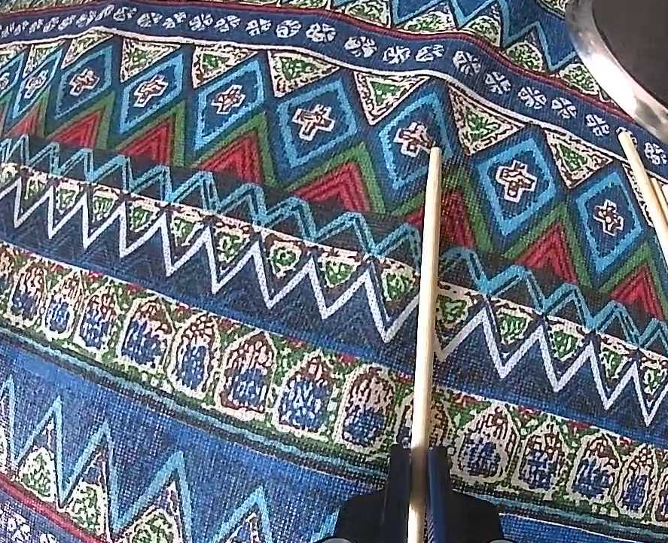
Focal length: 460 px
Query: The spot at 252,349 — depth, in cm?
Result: 13.3 centimetres
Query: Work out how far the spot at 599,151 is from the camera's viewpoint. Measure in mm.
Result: 154 millimetres
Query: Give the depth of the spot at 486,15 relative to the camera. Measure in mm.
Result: 167 millimetres
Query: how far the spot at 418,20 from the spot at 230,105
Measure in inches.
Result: 3.4 inches
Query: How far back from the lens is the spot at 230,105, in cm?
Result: 16.2 centimetres
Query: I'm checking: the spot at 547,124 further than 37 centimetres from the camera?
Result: no
